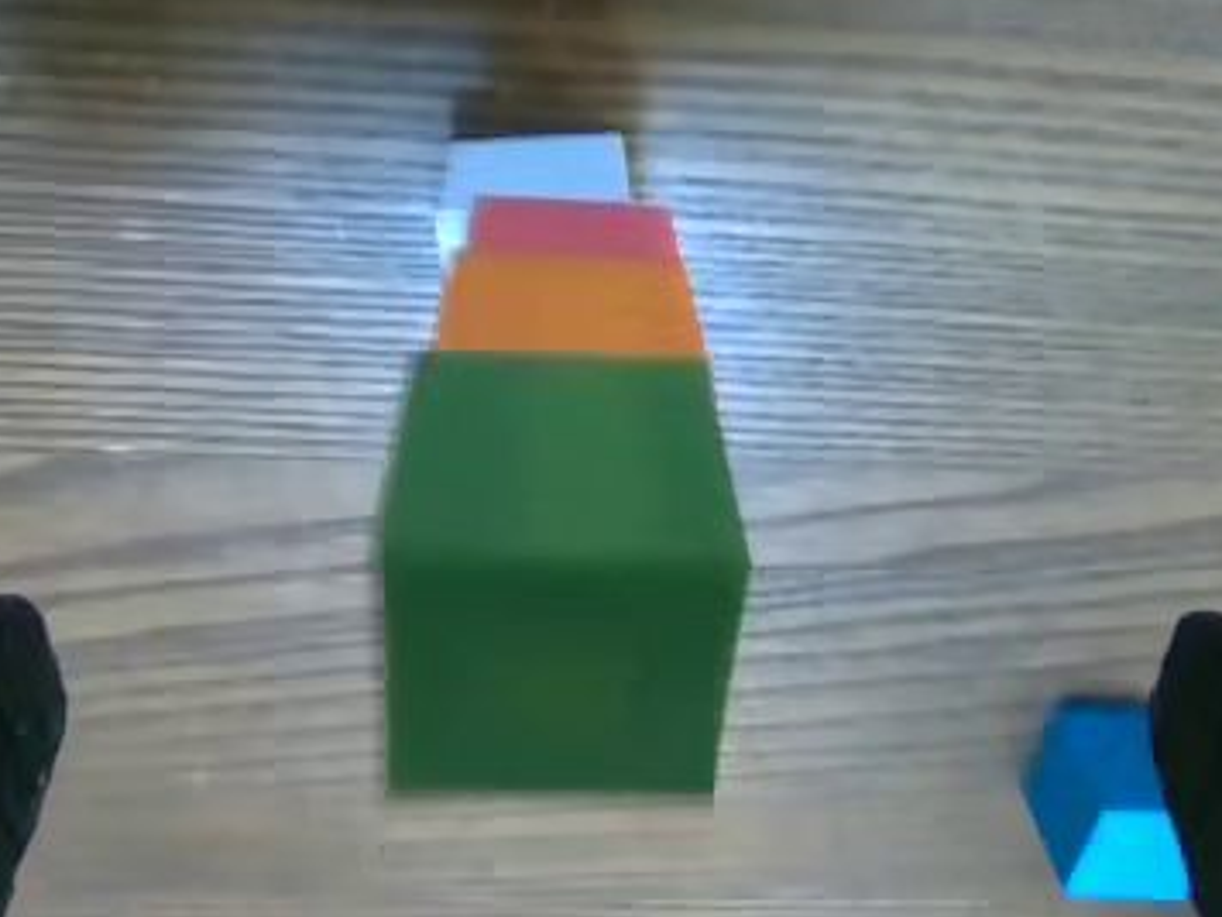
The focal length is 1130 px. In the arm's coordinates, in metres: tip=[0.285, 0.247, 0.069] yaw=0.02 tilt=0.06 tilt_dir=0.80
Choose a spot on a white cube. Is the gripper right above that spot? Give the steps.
White cube: at (530, 170)
Where the gripper would land: (602, 665)
Gap right in the image ≈ -0.009 m
Gap up in the image ≈ 0.017 m
Image right, in the arm's axes = (cos(yaw), sin(yaw)) = (cos(0.02), sin(0.02)) = (1.000, 0.020)
Image up, in the arm's axes = (-sin(yaw), cos(yaw)) = (-0.020, 1.000)
Move = gap right × image right + gap up × image up = -0.009 × (1.000, 0.020) + 0.017 × (-0.020, 1.000) = (-0.009, 0.017) m
Goal = tip + move = (0.285, 0.247) + (-0.009, 0.017) = (0.276, 0.264) m
Distance to move = √((-0.009)² + 0.017²) = 0.019 m
Lined up (within 0.02 m)? 0.019 < 0.02, so yes
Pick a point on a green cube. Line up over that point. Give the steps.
Green cube: at (561, 568)
Where the gripper would land: (602, 665)
Gap right in the image ≈ -0.004 m
Gap up in the image ≈ 0.020 m
Image right, in the arm's axes = (cos(yaw), sin(yaw)) = (cos(0.02), sin(0.02)) = (1.000, 0.020)
Image up, in the arm's axes = (-sin(yaw), cos(yaw)) = (-0.020, 1.000)
Move = gap right × image right + gap up × image up = -0.004 × (1.000, 0.020) + 0.020 × (-0.020, 1.000) = (-0.004, 0.020) m
Goal = tip + move = (0.285, 0.247) + (-0.004, 0.020) = (0.281, 0.267) m
Distance to move = √((-0.004)² + 0.020²) = 0.02040 m
Lined up already (within 0.02 m)? 0.02040 ≥ 0.02, so no
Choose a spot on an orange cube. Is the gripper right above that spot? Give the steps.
Orange cube: at (571, 307)
Where the gripper would land: (602, 665)
Gap right in the image ≈ -0.003 m
Gap up in the image ≈ 0.024 m
Image right, in the arm's axes = (cos(yaw), sin(yaw)) = (cos(0.02), sin(0.02)) = (1.000, 0.020)
Image up, in the arm's axes = (-sin(yaw), cos(yaw)) = (-0.020, 1.000)
Move = gap right × image right + gap up × image up = -0.003 × (1.000, 0.020) + 0.024 × (-0.020, 1.000) = (-0.003, 0.024) m
Goal = tip + move = (0.285, 0.247) + (-0.003, 0.024) = (0.282, 0.271) m
Distance to move = √((-0.003)² + 0.024²) = 0.024 m
Lined up (within 0.02 m)? 0.024 ≥ 0.02, so no
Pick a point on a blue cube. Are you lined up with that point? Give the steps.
Blue cube: at (1093, 798)
Where the gripper would land: (602, 665)
Gap right in the image ≈ 0.099 m
Gap up in the image ≈ -0.104 m
Image right, in the arm's axes = (cos(yaw), sin(yaw)) = (cos(0.02), sin(0.02)) = (1.000, 0.020)
Image up, in the arm's axes = (-sin(yaw), cos(yaw)) = (-0.020, 1.000)
Move = gap right × image right + gap up × image up = 0.099 × (1.000, 0.020) + (-0.104) × (-0.020, 1.000) = (0.101, -0.102) m
Goal = tip + move = (0.285, 0.247) + (0.101, -0.102) = (0.386, 0.145) m
Distance to move = √(0.101² + (-0.102)²) = 0.144 m
Lined up (within 0.02 m)? 0.144 ≥ 0.02, so no
